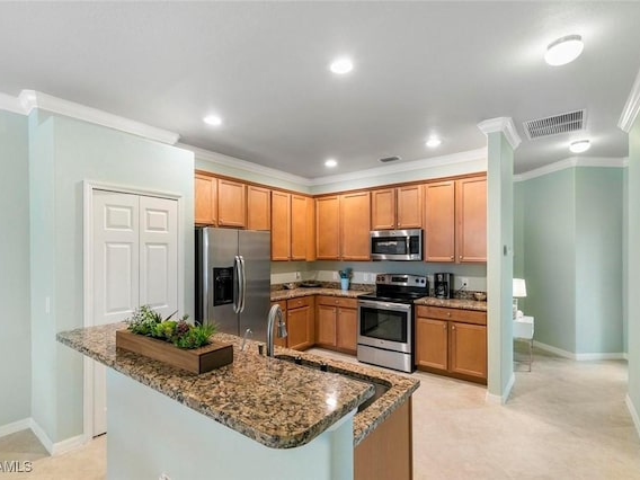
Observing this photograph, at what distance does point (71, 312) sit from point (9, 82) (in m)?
1.76

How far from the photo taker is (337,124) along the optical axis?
130 inches

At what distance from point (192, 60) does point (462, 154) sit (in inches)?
133

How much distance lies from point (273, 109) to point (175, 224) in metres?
1.43

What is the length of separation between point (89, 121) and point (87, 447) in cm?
266

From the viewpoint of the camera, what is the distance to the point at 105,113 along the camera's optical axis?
9.73 ft

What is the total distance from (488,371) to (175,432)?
308 centimetres

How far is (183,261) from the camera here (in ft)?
10.8

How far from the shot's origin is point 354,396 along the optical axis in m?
1.02

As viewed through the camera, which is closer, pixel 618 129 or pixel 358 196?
pixel 618 129

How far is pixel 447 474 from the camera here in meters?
2.30

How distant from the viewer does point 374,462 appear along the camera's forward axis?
4.44ft

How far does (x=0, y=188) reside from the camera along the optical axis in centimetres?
265

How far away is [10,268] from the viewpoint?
2687 millimetres

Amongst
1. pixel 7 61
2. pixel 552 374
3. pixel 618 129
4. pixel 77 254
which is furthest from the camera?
pixel 552 374

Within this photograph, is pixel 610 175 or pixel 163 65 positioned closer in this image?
pixel 163 65

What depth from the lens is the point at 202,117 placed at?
3.12 m

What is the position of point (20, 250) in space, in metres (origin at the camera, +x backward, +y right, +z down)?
(-2.73, -2.47, 0.09)

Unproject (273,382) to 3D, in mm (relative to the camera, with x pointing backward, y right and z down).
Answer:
(-1159, -163, 492)

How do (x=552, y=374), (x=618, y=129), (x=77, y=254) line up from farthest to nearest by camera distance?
(x=552, y=374) > (x=618, y=129) > (x=77, y=254)

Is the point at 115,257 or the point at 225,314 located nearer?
the point at 115,257

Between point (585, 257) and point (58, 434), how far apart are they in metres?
6.19

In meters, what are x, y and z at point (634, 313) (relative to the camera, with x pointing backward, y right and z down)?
(-2.94, 2.70, 0.63)
